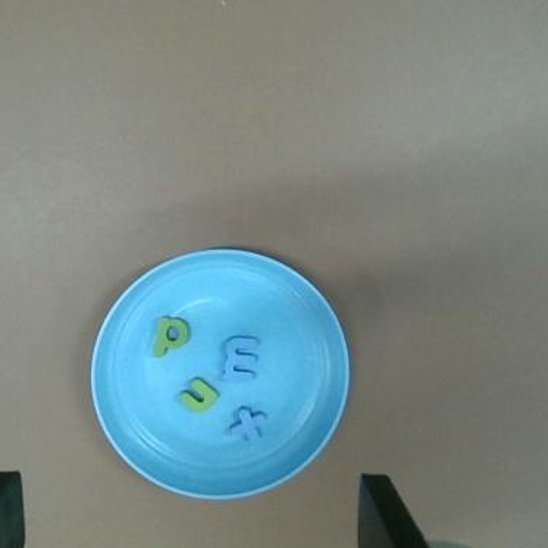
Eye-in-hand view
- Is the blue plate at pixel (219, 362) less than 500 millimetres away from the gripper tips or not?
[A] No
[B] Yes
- B
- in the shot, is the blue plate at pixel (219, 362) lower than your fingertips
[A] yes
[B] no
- B
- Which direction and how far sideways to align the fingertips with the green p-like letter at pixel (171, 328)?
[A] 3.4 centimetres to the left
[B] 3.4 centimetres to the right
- A
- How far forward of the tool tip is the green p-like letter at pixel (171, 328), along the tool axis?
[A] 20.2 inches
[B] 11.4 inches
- B
